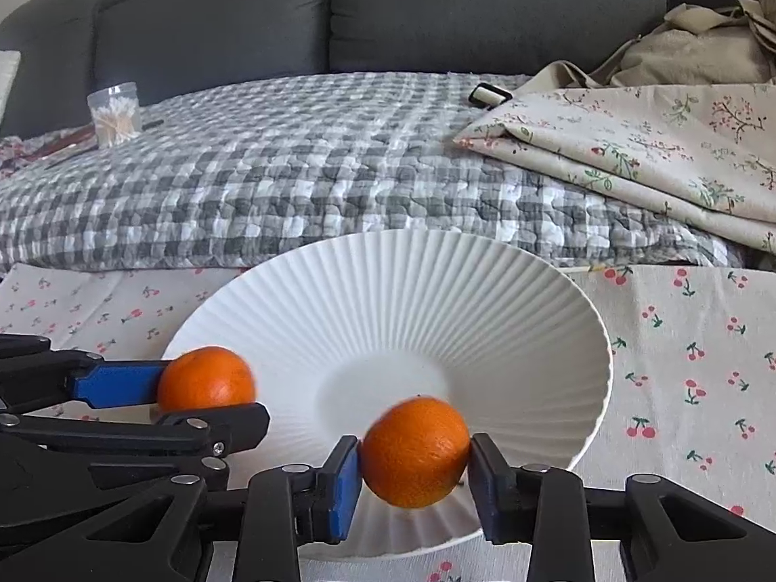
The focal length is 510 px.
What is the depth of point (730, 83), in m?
0.41
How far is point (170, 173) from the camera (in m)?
0.40
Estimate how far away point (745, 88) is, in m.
0.37
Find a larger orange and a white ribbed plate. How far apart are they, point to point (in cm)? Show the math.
Larger orange: at (415, 450), depth ~ 12.8 cm
White ribbed plate: at (344, 328), depth ~ 28.3 cm
Gap in the image plane ~ 5.0 cm
Depth gap = 28.3 - 12.8 = 15.5 cm
Straight-line distance = sqrt(gap in the image plane**2 + depth gap**2) = sqrt(5.0**2 + 15.5**2) = 16.3 cm
